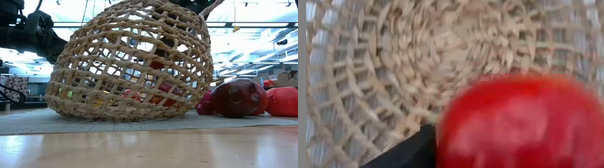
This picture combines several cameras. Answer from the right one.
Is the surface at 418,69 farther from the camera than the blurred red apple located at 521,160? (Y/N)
Y

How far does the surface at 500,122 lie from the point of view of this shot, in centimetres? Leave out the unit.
8.3

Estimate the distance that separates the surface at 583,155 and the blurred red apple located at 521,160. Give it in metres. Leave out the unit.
0.018

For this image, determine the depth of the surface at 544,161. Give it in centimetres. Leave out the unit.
8.0

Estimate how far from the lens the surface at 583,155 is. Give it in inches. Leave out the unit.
3.2

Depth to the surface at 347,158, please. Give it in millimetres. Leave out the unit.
259

